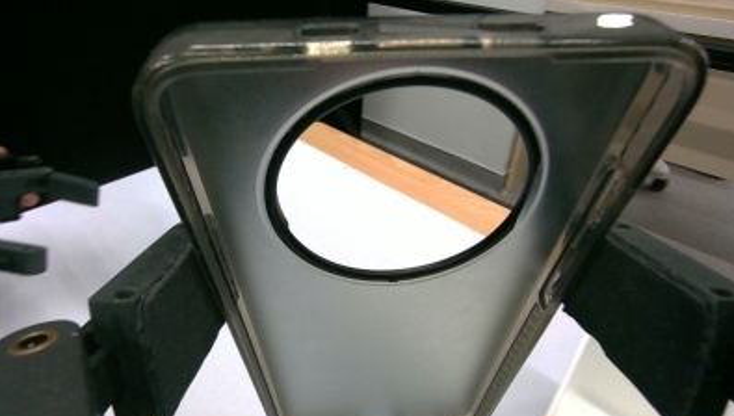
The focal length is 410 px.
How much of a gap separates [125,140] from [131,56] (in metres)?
0.197

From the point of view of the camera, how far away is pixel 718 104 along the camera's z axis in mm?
1104

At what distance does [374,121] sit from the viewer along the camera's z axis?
1.980 meters

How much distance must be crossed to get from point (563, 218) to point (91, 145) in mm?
1081

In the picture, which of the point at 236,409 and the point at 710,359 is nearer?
the point at 710,359

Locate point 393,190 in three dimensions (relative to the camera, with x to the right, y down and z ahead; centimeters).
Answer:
(3.5, -2.4, 54.5)

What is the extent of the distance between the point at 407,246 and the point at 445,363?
0.348m

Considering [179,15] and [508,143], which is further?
[508,143]

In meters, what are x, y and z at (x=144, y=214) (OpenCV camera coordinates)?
(-0.275, 0.008, 0.492)

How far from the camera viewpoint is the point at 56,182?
35.7 centimetres

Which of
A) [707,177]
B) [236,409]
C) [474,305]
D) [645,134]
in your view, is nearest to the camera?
[645,134]

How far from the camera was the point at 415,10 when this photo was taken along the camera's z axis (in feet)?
4.032

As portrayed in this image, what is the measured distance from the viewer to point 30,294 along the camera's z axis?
0.384m

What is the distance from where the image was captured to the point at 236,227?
71 mm

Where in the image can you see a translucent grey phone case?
(415, 262)

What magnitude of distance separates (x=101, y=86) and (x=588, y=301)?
3.528 ft

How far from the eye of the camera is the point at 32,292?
0.387 m

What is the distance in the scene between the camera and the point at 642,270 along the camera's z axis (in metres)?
0.073
